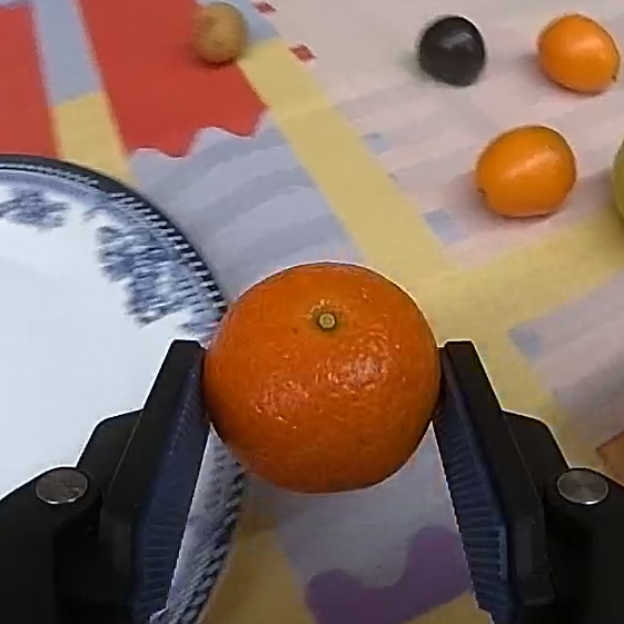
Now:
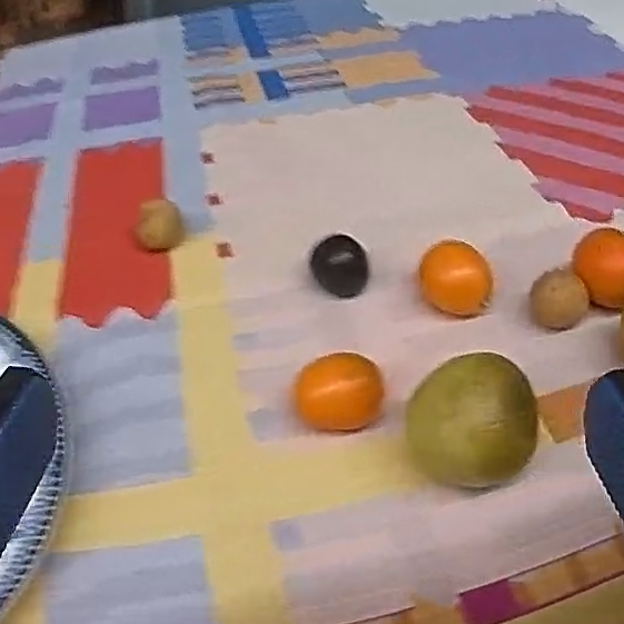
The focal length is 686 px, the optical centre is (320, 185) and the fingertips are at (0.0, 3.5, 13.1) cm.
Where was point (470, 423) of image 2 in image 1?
out of view
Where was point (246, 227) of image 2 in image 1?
[313, 30]
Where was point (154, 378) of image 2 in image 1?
[287, 198]
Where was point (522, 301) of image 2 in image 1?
out of view
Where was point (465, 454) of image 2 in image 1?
out of view
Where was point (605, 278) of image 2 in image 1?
out of view
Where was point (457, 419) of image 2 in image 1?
out of view
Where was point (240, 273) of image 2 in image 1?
[333, 73]
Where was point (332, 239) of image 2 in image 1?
[442, 21]
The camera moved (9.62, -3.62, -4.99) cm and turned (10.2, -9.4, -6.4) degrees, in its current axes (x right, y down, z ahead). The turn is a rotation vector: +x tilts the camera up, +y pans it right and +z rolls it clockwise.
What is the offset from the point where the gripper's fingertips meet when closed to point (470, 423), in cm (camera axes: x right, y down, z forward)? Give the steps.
Same point in image 1: out of view, so can't triangulate
Depth ≈ 21.1 cm
Right of the camera ≈ 4.9 cm
Down from the camera ≈ 7.8 cm
Offset = (right, down, depth) - fingertips = (4.9, 7.8, 21.1) - (0.0, 3.5, 13.1) = (4.9, 4.3, 8.0) cm
Is that point where the fingertips would close? no
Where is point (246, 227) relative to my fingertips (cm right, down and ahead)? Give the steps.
Same point in image 1: (313, 30)
Lens distortion: small
With the camera's turn undone = (313, 30) rotated by (-10.2, 9.4, 6.4) degrees = (436, 160)
Parallax in x = 436 - 246 = 190 px
Pixels from centre = 436 - 320 = 116 px
Depth = (focal length * move right - pixels from centre * move ahead) / parallax = (686 * 9.62 - 116 * (-4.99)) / 190 = (6599.32 - (-578.84)) / 190 = 7178.16 / 190 = 37.8 cm
Right of the camera = (x - centre x) * depth / focal length = (246 - 320) * 37.8 / 686 = -4.1 cm
Down from the camera = (y - centre y) * depth / focal length = (227 - 185) * 37.8 / 686 = 2.3 cm
Offset = (right, down, depth) - fingertips = (-4.1, 2.3, 37.8) - (0.0, 3.5, 13.1) = (-4.1, -1.2, 24.7) cm
Is that point where the fingertips would close? no
